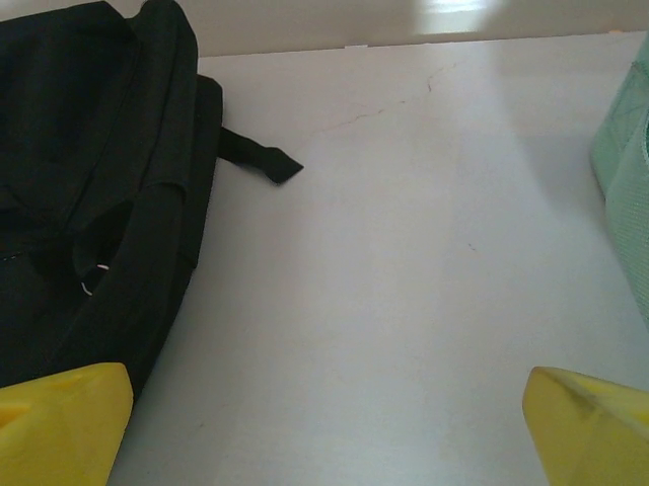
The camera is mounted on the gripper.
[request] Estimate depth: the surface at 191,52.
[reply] 10.2 in
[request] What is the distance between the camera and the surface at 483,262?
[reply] 8.0 in
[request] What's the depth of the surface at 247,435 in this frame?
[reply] 6.4 in
